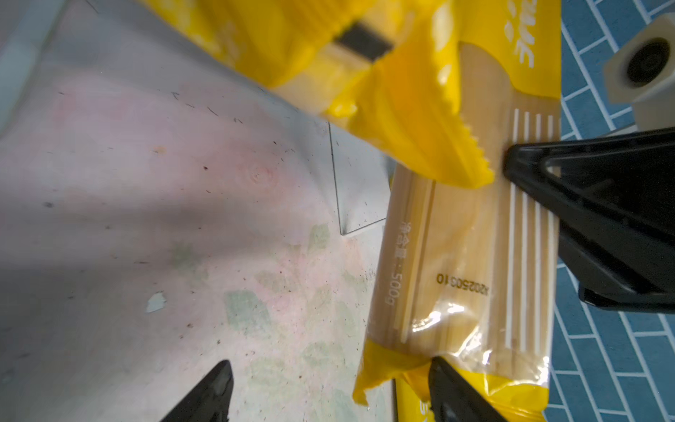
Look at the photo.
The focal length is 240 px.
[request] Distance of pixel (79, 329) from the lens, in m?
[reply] Approximately 0.120 m.
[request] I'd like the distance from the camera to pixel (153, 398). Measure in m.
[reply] About 0.130 m from the camera.
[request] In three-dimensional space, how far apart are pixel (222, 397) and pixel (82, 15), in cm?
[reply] They're about 26.1 cm apart.
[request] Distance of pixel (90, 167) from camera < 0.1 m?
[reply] no
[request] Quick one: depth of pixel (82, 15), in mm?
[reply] The depth is 179 mm.
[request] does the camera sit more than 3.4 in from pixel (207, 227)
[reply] yes
